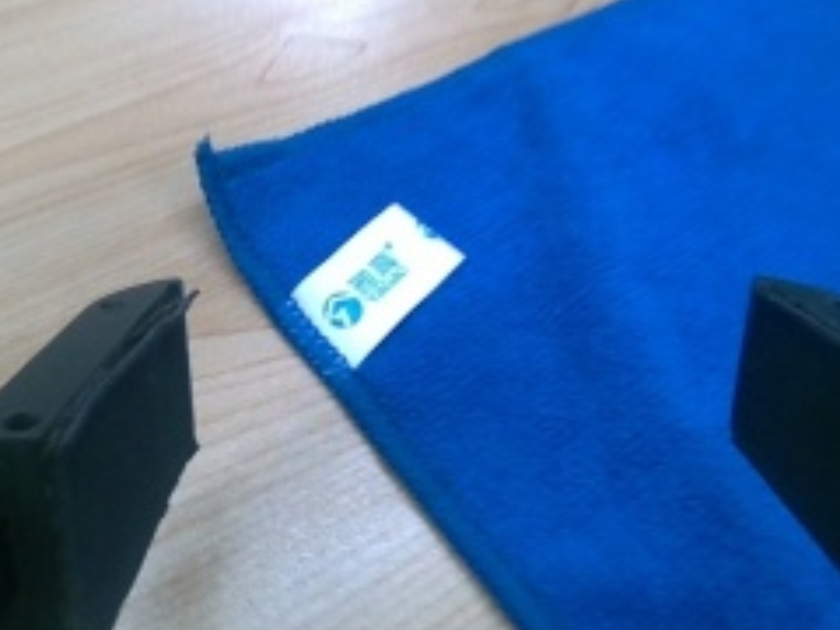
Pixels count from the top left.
**open gripper how much for the white sewn label, in mm?**
20

**What depth does the camera see the blue cloth at, in mm?**
209

